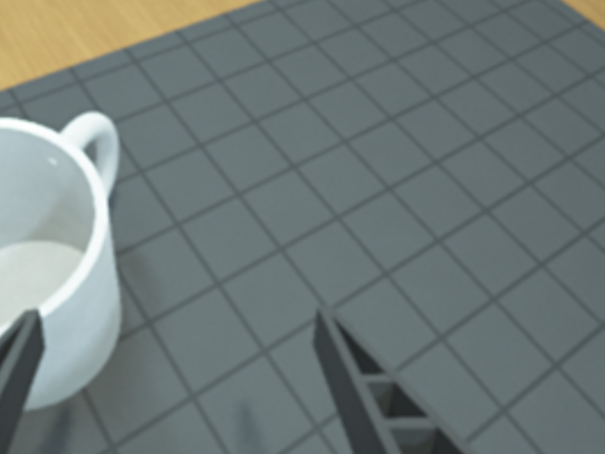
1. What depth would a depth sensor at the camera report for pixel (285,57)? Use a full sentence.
The z-distance from the camera to pixel (285,57) is 13.6 inches.
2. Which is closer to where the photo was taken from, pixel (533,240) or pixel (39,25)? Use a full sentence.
Weighing pixel (533,240) against pixel (39,25) for camera distance, the nearer is pixel (533,240).
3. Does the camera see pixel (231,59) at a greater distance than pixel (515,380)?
Yes
